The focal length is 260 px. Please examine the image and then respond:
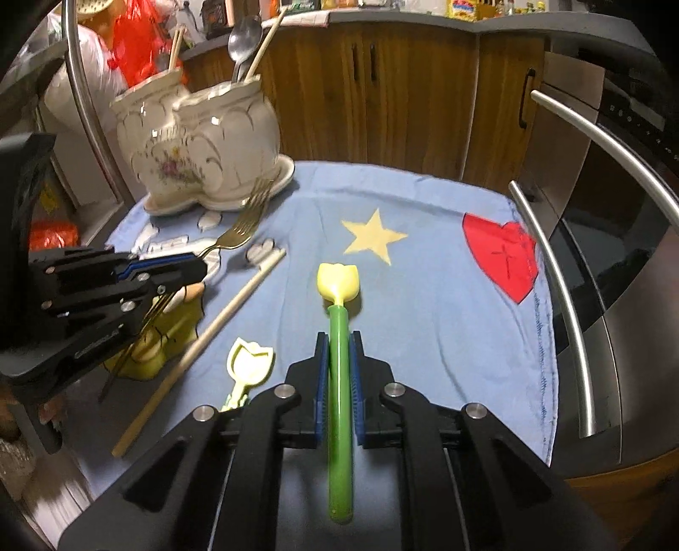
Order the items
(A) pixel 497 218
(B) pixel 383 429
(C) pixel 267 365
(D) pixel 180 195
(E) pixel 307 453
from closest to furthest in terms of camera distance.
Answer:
(B) pixel 383 429 < (E) pixel 307 453 < (C) pixel 267 365 < (A) pixel 497 218 < (D) pixel 180 195

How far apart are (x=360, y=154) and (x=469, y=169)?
450 mm

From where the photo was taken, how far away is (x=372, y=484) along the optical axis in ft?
0.30

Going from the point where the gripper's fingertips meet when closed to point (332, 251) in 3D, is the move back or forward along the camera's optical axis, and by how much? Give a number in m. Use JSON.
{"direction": "forward", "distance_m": 0.058}

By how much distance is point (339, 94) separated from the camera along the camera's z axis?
0.81 metres

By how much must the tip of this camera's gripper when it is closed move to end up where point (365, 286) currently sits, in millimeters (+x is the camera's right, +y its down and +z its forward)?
(18, -31, 37)

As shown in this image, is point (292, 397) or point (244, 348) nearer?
point (292, 397)

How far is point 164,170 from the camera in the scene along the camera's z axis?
0.627ft

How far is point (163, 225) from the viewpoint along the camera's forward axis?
236 millimetres

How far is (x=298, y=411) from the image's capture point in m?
0.07

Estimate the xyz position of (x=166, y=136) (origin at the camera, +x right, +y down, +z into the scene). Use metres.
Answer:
(-0.148, -0.124, 0.167)

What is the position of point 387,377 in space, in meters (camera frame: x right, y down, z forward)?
(0.019, 0.037, 0.091)

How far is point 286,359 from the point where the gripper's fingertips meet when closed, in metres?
0.03

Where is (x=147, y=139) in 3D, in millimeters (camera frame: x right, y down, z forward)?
(-169, -124, 162)

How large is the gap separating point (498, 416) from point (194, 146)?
0.27 m

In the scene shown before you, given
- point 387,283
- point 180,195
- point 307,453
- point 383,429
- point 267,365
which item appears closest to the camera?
point 383,429

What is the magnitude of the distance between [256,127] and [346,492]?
237 millimetres

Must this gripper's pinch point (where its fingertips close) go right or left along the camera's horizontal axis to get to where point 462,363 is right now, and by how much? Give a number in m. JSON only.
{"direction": "right", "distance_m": 0.068}

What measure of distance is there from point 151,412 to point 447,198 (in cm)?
28.5

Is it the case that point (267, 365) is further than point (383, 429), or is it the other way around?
point (267, 365)

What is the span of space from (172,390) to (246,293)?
0.270 ft

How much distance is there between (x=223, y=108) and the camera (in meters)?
0.15

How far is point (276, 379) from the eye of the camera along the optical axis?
0.428ft

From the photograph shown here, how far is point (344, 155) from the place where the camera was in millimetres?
1026

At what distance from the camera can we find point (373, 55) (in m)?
0.66

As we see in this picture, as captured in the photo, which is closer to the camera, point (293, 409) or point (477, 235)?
point (293, 409)

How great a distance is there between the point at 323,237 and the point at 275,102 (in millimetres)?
979
